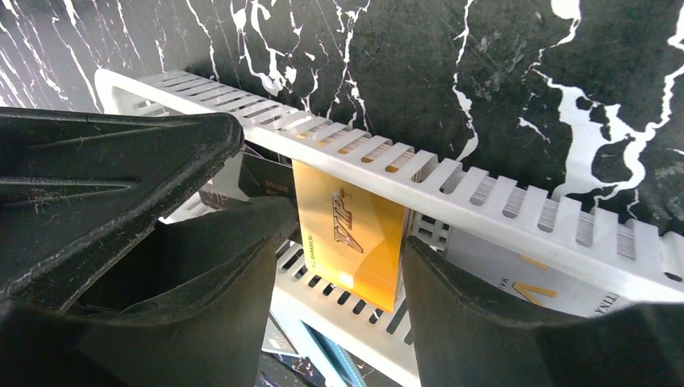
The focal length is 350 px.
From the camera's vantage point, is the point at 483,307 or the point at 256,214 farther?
the point at 256,214

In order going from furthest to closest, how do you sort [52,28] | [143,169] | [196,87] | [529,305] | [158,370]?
[52,28], [196,87], [143,169], [529,305], [158,370]

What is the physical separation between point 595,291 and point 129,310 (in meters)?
0.122

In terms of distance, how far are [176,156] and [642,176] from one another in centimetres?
13.9

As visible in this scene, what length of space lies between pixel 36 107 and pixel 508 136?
0.532 m

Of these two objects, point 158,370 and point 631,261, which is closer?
point 158,370

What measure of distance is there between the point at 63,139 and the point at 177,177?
46 millimetres

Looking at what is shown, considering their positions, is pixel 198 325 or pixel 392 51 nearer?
pixel 198 325

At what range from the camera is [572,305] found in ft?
0.358

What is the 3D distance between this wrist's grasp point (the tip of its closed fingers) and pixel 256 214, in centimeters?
5.4

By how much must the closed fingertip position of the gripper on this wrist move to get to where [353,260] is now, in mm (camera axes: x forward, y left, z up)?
(16, -7, -11)

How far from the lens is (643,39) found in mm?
84

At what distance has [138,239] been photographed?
0.106 m

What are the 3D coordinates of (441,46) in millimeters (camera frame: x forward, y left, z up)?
(112, -32, 48)

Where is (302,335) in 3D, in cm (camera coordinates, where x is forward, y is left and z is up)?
(23.9, 2.8, -9.5)

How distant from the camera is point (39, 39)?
30.4 cm

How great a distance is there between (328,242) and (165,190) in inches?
3.25

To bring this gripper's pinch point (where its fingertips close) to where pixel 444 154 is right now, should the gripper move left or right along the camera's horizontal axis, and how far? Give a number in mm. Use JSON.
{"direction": "right", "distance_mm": 40}

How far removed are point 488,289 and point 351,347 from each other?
0.099 metres

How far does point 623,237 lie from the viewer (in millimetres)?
96

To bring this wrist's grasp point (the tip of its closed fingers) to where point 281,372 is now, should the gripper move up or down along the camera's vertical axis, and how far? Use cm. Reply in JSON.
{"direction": "down", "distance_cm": 19.3}

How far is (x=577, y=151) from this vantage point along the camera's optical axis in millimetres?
105

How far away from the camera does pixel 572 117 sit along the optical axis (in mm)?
101

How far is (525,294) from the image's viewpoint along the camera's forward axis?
117mm

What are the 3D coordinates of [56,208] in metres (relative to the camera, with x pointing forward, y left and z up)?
(0.106, 0.088, -0.003)

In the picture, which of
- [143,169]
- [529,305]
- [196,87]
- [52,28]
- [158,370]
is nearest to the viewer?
[158,370]

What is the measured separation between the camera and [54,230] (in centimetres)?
10.1
